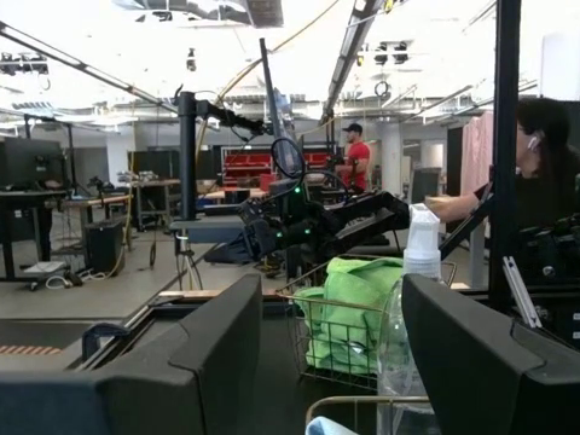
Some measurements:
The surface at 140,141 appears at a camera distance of 6.04 meters.
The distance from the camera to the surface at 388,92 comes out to 5.50 meters.
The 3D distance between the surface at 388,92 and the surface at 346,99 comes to 0.60 meters.
